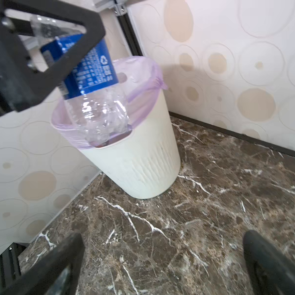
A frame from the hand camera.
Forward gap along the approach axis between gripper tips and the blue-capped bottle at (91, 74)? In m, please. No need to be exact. 0.09 m
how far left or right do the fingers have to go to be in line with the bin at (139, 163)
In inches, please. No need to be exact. left by 2 in
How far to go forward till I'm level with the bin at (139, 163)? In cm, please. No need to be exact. 26 cm
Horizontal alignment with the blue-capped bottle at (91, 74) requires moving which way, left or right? left
